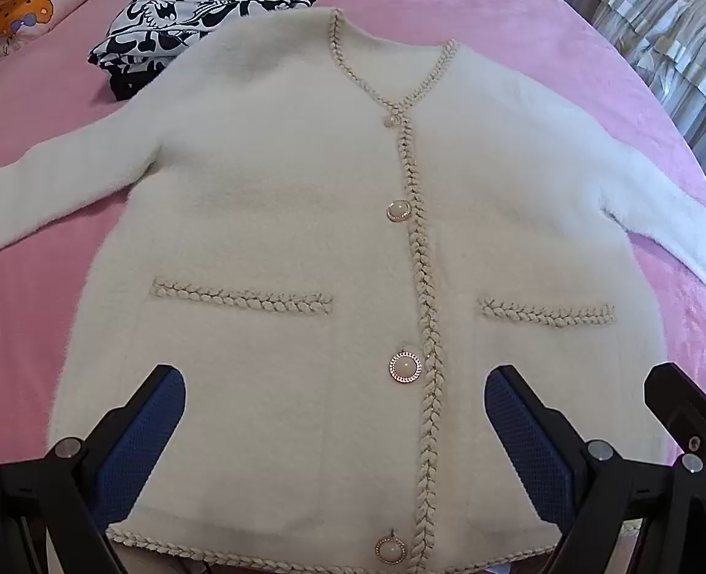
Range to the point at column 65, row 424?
22.6cm
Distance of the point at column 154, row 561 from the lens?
19.2cm
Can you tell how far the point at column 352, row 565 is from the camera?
20.9cm
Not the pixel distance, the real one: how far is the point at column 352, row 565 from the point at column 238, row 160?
36.3cm
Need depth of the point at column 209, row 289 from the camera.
28.5cm
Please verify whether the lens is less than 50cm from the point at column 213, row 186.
yep
